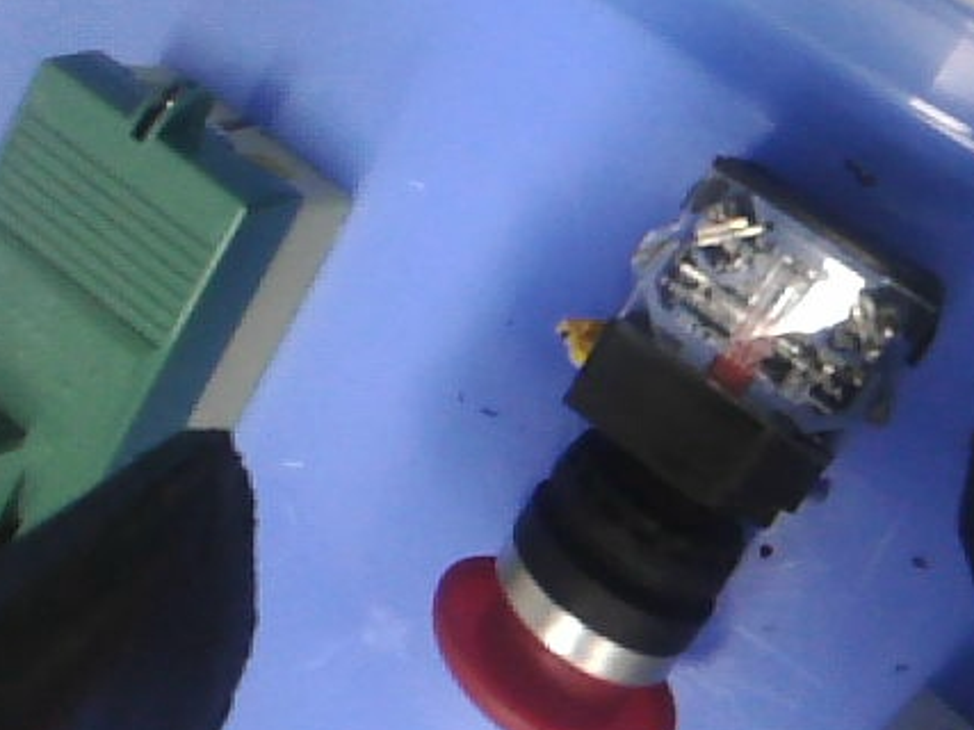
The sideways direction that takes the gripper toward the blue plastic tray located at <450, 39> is left.
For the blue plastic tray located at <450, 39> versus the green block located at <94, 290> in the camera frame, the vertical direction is up.
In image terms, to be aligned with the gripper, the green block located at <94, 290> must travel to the right.
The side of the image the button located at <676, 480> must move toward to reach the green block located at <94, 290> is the left.
